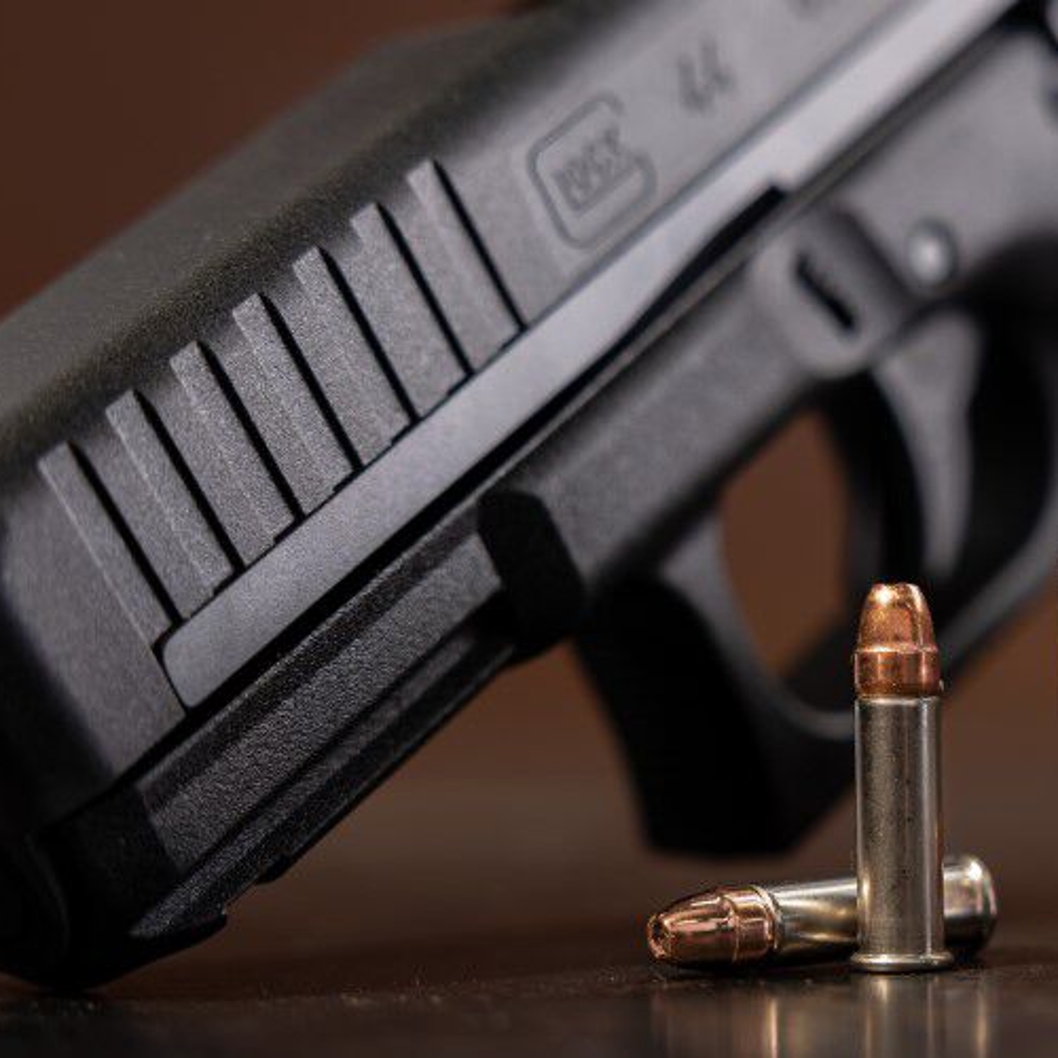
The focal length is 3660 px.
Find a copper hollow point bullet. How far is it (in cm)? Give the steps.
Position in the image: (898, 788)
Opposite edges: (894, 585), (898, 970)
Apparent span = √((898 - 894)² + (970 - 585)²) = 385 px
Real span ≈ 2.6 cm
Distance = focal length · real span / apparent span = 3660 · 2.6 / 385 = 24.7 cm
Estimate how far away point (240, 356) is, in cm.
24.5
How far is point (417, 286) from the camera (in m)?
0.26
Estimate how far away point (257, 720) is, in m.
0.24
